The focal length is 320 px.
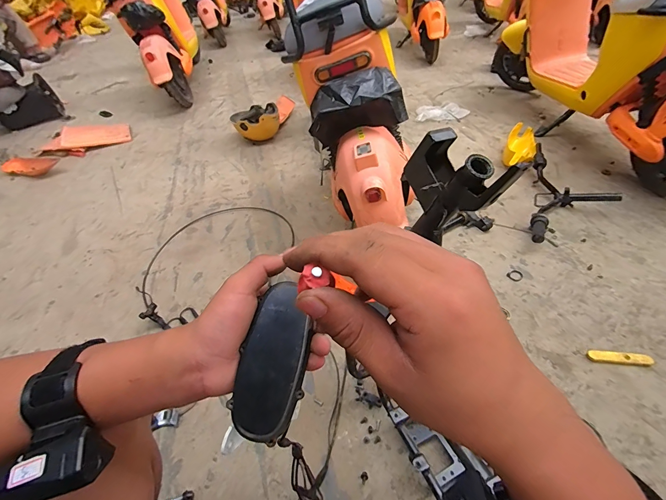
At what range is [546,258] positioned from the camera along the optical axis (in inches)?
42.00

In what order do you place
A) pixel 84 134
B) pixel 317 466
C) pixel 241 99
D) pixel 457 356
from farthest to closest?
pixel 241 99 → pixel 84 134 → pixel 317 466 → pixel 457 356

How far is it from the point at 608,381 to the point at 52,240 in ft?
5.928

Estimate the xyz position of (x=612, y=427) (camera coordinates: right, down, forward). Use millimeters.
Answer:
(619, 393, 711)

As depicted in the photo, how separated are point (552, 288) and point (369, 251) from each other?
1.073 meters

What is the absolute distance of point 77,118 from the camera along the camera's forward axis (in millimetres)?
2054

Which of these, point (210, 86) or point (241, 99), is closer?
point (241, 99)

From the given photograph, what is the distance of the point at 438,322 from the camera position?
12.7 centimetres

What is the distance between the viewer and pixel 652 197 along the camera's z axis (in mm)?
1247

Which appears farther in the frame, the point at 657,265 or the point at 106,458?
the point at 657,265

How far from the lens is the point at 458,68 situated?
7.894ft

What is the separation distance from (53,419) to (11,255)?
1313 mm

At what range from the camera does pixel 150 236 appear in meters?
1.217

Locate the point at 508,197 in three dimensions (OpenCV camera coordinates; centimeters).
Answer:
(71.1, -21.3, 130.4)

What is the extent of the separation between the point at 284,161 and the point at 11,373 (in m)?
1.441

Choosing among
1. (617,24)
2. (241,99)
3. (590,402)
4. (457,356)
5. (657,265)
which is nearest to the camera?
(457,356)

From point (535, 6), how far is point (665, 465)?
74.19 inches

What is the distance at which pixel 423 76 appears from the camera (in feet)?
7.866

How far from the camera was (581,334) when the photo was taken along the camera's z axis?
0.865 m

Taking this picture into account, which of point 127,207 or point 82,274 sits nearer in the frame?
point 82,274

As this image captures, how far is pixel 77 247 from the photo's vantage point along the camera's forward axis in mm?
1181

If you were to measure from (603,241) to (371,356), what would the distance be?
1332mm

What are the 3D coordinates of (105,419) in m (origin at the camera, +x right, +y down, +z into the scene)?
(-0.177, 0.131, 0.250)
